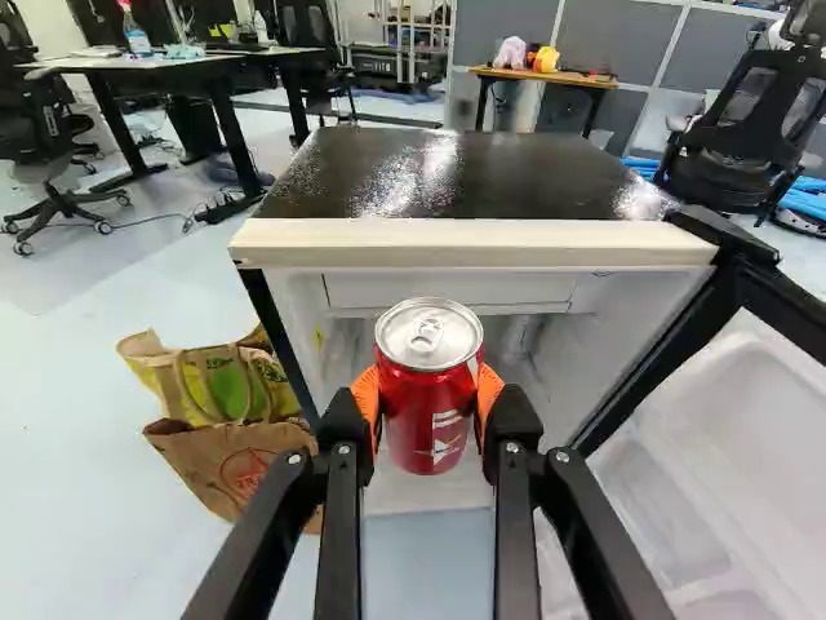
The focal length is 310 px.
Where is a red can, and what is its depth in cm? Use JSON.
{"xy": [426, 428], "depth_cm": 18.5}
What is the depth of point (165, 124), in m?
3.426
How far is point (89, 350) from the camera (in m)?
1.140
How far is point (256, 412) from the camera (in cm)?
94.4
